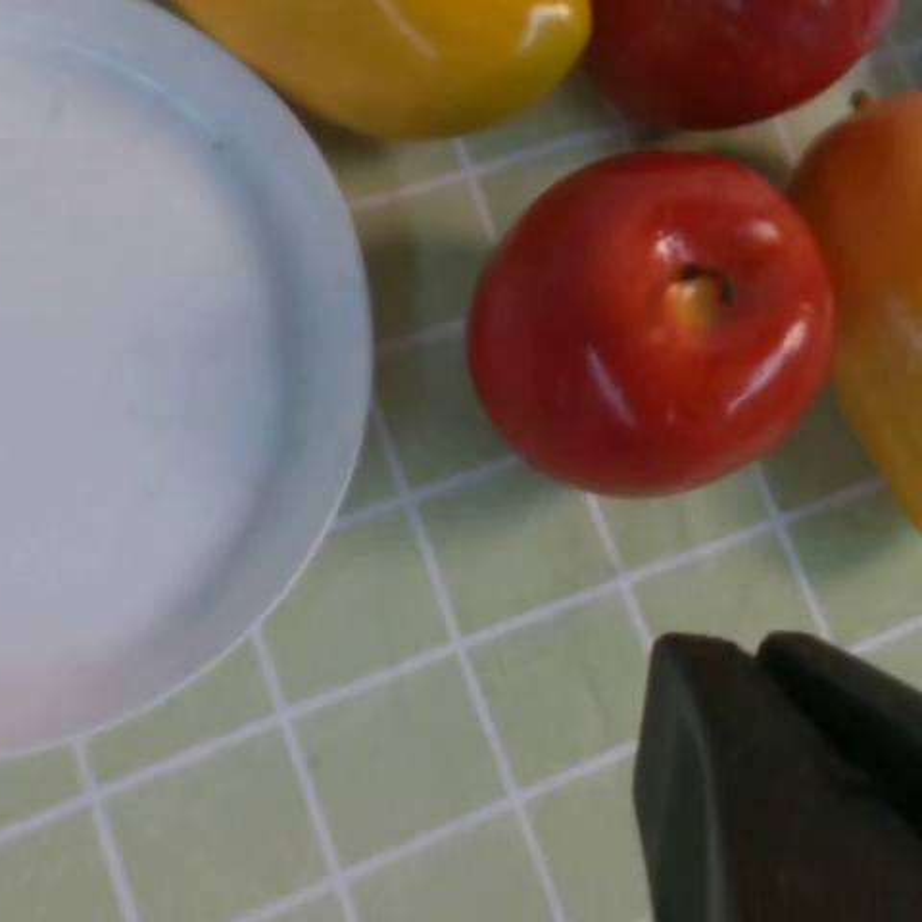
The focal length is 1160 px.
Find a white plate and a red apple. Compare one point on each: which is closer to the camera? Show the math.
White plate: pixel (31, 325), depth ≈ 28.5 cm
Red apple: pixel (650, 321), depth ≈ 24.0 cm
Compare the depths: 24.0 < 28.5
Answer: red apple
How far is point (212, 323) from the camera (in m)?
0.292
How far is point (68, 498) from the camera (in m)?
0.278
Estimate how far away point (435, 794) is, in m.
0.278
